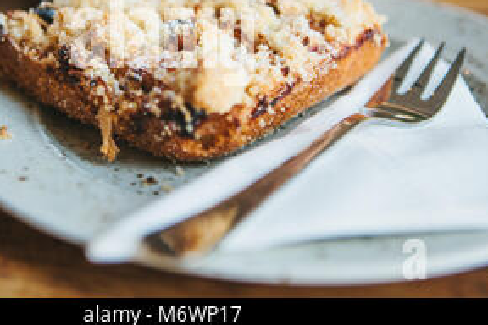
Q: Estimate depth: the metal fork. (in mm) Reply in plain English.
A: The camera is 270 millimeters from the metal fork.
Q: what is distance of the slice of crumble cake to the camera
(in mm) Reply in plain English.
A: About 302 millimeters.
